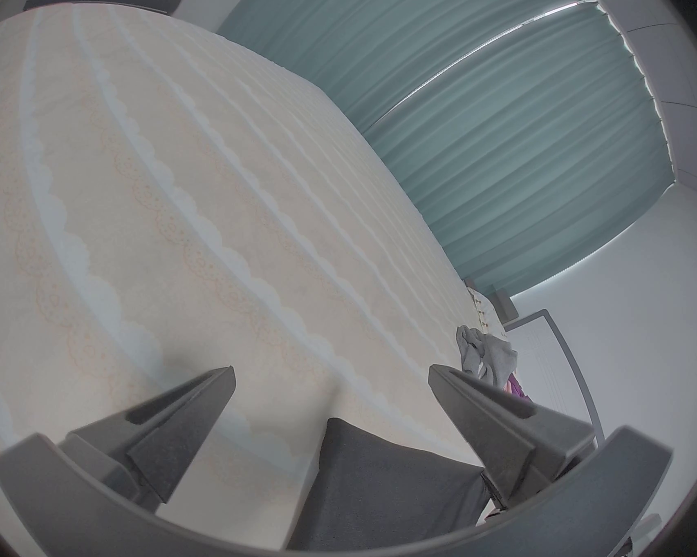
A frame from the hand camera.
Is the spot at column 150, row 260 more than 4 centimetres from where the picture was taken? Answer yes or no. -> yes
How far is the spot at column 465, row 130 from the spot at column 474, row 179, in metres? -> 0.321 metres
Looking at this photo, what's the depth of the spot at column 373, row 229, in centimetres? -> 35.4 centimetres
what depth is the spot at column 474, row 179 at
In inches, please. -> 47.2 inches
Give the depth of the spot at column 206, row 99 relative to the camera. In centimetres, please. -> 16.1 centimetres
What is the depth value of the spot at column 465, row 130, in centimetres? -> 104.9 centimetres
